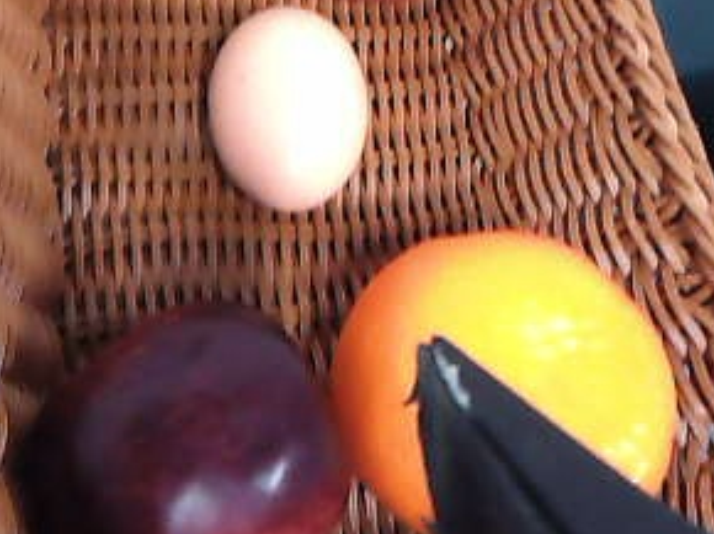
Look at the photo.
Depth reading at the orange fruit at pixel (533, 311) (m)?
Roughly 0.251 meters.
